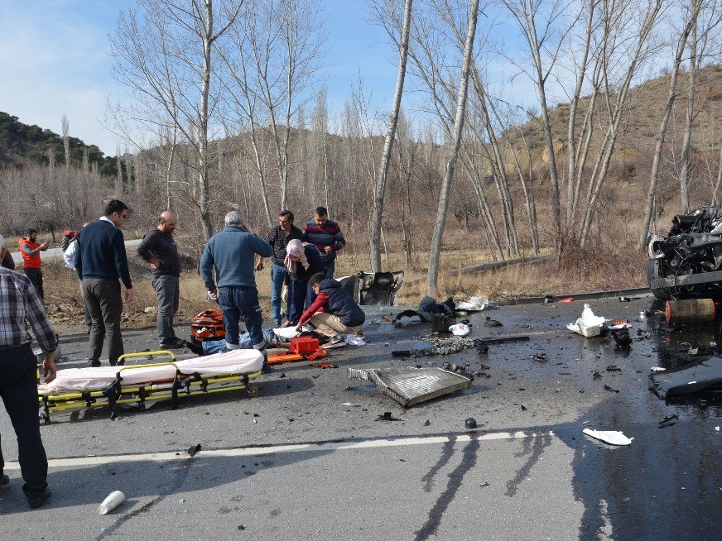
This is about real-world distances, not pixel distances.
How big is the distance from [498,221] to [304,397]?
38.5 metres

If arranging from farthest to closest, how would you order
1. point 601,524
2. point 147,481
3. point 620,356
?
point 620,356 > point 147,481 > point 601,524

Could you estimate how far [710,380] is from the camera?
209 inches

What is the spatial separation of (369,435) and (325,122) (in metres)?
47.5

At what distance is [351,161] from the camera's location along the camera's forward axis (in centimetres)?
5081

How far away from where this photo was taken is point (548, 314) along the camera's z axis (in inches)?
416

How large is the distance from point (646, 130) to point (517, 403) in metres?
56.2

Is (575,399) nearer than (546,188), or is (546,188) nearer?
(575,399)

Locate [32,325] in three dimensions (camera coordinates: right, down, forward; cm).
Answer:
(-230, 39, 408)

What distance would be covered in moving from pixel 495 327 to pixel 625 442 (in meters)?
5.20

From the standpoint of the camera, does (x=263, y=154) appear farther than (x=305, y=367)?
Yes

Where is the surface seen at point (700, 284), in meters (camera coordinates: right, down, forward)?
(5.15, 0.22, 8.85)

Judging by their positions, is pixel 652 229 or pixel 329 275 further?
pixel 652 229

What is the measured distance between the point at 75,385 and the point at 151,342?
4.27m

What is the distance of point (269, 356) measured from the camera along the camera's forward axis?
25.6ft

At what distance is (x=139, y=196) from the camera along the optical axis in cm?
4754

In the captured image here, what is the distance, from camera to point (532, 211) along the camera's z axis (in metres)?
23.6

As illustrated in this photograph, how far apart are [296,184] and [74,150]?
4276 cm

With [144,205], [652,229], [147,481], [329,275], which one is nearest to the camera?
[147,481]

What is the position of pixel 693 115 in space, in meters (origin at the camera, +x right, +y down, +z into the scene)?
(11.87, -5.54, 20.85)

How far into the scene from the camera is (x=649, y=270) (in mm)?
10296

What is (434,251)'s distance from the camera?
45.0ft

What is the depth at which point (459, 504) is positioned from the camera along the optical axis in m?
3.62
